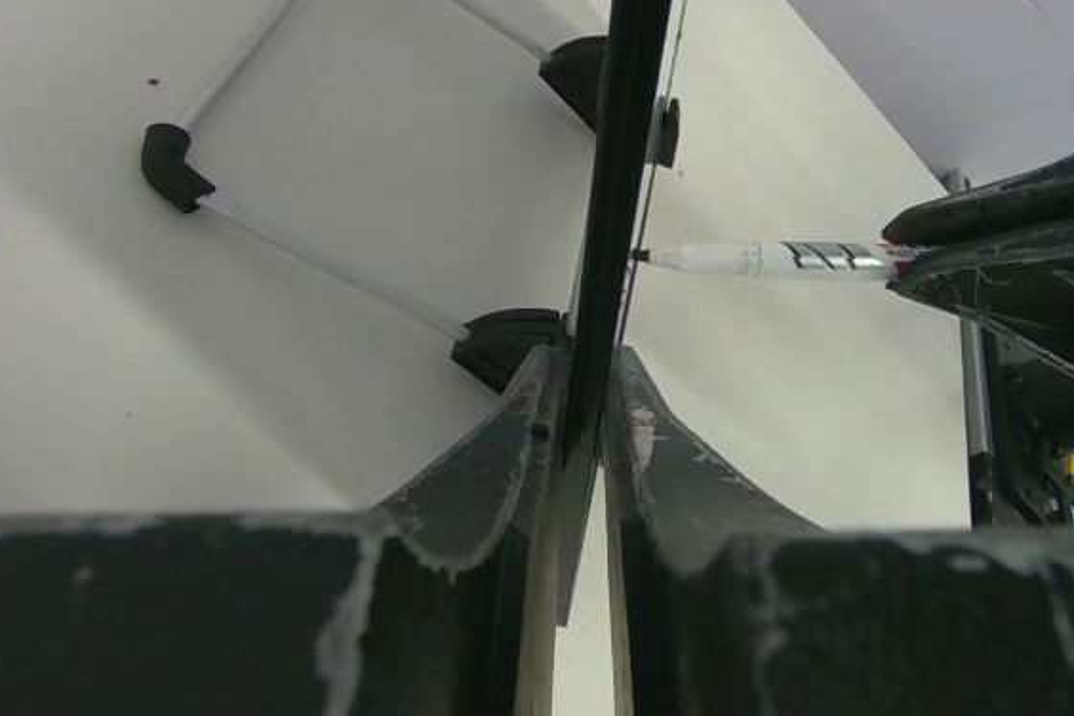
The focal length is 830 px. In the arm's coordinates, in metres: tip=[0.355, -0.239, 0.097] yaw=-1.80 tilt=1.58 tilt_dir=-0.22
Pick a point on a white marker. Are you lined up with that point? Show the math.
White marker: pixel (814, 259)
Going straight down, the gripper lands at: (355, 526)
Gap right in the picture ≈ 0.070 m
Gap up in the picture ≈ 0.056 m
Picture right, in the arm's axes = (cos(yaw), sin(yaw)) = (cos(-1.80), sin(-1.80)) = (-0.227, -0.974)
Picture up, in the arm's axes = (-sin(yaw), cos(yaw)) = (0.974, -0.227)
Move = gap right × picture right + gap up × picture up = 0.070 × (-0.227, -0.974) + 0.056 × (0.974, -0.227) = (0.039, -0.081) m
Target = tip + move = (0.355, -0.239) + (0.039, -0.081) = (0.394, -0.320) m
Length of the move = √(0.039² + (-0.081)²) = 0.090 m
Lined up (within 0.02 m)? 0.090 ≥ 0.02, so no
